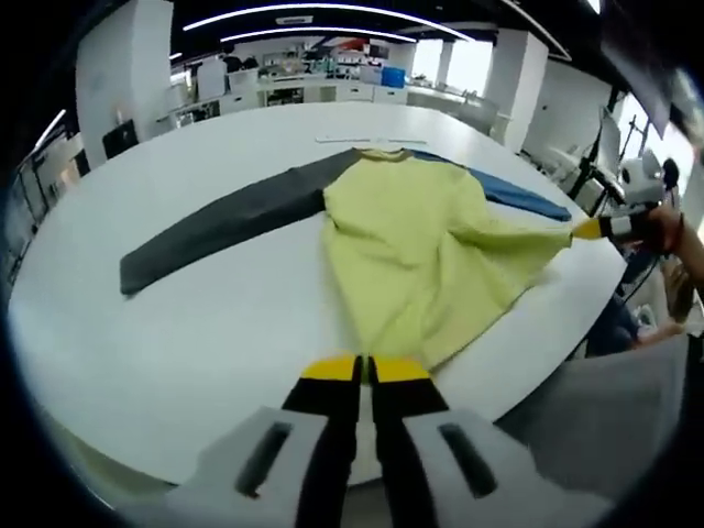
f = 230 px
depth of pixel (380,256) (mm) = 232
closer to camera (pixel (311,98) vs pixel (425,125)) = pixel (425,125)
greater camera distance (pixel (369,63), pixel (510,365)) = pixel (369,63)
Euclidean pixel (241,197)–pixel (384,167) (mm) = 247
